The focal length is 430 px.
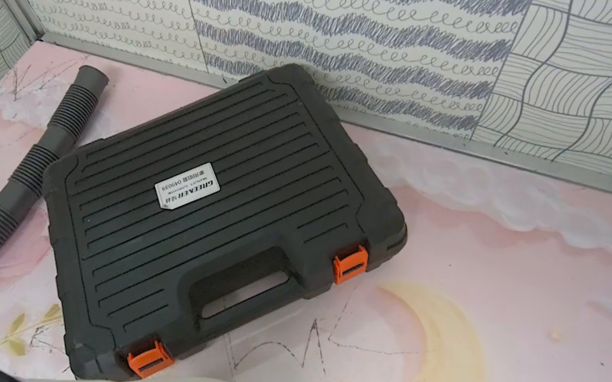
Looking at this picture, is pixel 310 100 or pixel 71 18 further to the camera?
pixel 71 18

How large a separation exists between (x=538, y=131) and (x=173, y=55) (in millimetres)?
545

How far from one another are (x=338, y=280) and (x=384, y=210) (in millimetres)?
84

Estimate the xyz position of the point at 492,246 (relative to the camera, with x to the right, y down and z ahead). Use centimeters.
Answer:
(20.8, 6.0, 52.4)

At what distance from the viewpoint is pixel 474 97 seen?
566 millimetres

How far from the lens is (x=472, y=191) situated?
562mm

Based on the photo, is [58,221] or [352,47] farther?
[352,47]

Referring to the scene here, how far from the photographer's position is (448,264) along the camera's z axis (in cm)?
51.3

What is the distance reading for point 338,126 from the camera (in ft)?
1.716

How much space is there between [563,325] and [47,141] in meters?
0.665

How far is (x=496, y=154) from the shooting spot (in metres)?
0.609

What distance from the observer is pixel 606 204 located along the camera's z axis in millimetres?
549

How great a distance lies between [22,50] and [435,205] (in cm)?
80.6

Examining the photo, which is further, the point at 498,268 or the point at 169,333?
the point at 498,268

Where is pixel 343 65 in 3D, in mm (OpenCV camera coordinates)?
(46, -157, 600)

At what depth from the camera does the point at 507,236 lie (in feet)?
1.739

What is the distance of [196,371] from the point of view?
44.7 centimetres
